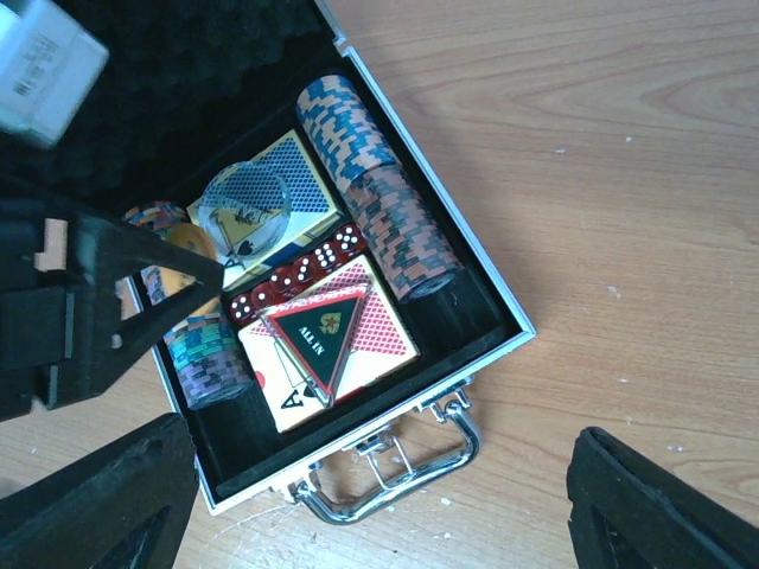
Q1. How much reach is still needed along the approach axis to get level with the metal handle, in inches?
A1. ~4.0 inches

Q2. Tell me the distance from the viewpoint to the dark triangular token at (317,331). I need it in inches.
A2. ~10.1 inches

Q3. Euclidean distance, fingertips → the case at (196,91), in inches?
A3. ~10.1 inches

Q4. How much should the claw move across and up or down to aim at the metal handle, in inches?
A4. 0.2 inches right; 5.7 inches down

Q5. Do we move right or left to line up with the dark triangular token at (317,331)?
A5. left

